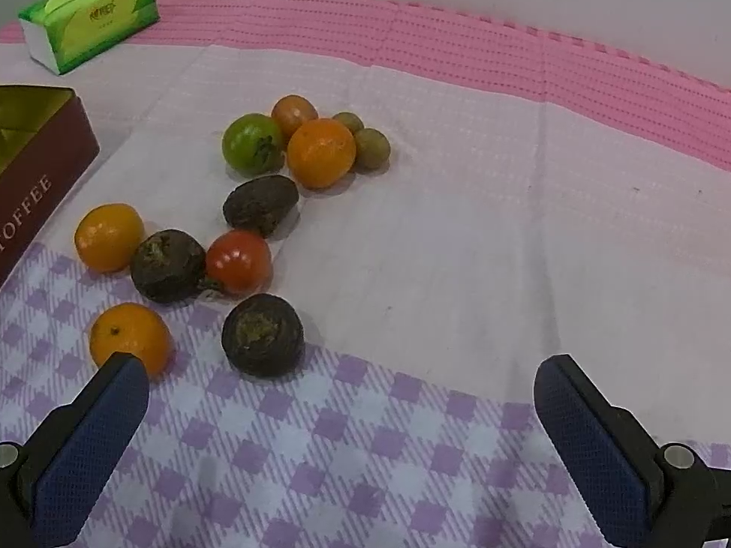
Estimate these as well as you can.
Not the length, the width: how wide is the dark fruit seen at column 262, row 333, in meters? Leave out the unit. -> 0.035
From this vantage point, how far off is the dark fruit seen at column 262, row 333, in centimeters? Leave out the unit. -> 18.7
